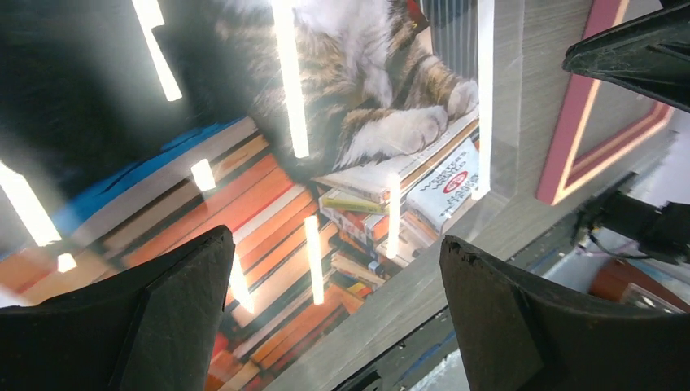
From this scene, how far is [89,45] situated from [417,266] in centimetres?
26.3

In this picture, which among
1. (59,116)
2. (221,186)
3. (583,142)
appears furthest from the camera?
(583,142)

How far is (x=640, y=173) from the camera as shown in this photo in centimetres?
67.8

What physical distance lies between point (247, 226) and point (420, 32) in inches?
5.44

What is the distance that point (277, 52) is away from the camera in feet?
0.486

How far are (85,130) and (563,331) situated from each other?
0.488 ft

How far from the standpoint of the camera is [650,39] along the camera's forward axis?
0.166 m

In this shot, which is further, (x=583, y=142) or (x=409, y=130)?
(x=583, y=142)

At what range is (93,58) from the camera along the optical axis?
0.371 feet

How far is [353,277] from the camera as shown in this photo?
24.9cm

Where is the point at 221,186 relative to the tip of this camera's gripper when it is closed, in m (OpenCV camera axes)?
(-0.053, -0.023, 0.010)

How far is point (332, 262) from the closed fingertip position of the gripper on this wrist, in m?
0.083

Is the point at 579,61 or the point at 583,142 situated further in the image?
the point at 583,142

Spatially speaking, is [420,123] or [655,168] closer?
[420,123]

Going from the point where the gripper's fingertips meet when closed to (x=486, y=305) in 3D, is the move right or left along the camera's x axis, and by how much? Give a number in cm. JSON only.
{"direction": "right", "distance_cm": 4.4}

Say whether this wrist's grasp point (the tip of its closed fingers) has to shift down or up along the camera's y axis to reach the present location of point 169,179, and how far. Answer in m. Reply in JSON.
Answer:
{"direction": "up", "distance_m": 0.025}

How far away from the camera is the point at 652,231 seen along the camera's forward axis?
53.0 cm

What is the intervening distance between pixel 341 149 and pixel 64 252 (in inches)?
5.08

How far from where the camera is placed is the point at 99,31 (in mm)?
111

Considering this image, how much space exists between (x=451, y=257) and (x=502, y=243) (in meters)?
0.310

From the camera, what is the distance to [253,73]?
146 mm

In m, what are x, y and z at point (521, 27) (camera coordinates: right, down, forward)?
(0.126, -0.120, 0.248)

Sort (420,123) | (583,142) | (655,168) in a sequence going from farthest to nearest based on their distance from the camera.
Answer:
1. (655,168)
2. (583,142)
3. (420,123)

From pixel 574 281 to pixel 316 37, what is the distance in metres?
0.797

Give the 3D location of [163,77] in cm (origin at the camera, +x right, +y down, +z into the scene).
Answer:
(-6.6, -4.3, 12.7)

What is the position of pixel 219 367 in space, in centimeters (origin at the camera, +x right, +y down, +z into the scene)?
(-7.5, 10.2, 20.9)

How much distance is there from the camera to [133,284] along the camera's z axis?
86 millimetres
